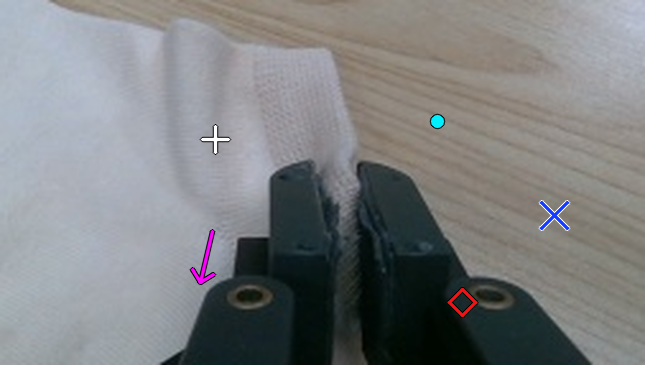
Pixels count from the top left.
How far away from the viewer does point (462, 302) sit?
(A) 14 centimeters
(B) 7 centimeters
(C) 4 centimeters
(B)
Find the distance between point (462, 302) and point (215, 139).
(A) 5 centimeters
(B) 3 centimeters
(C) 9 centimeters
(A)
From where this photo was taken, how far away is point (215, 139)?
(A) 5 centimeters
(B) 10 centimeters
(B)
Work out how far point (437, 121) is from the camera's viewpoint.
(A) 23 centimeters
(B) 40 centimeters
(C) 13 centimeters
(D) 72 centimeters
(C)
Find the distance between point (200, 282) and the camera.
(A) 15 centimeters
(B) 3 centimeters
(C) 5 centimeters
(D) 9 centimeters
(D)
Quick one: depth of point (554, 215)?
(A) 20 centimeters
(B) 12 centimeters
(B)
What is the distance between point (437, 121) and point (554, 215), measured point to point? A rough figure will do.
3 centimeters
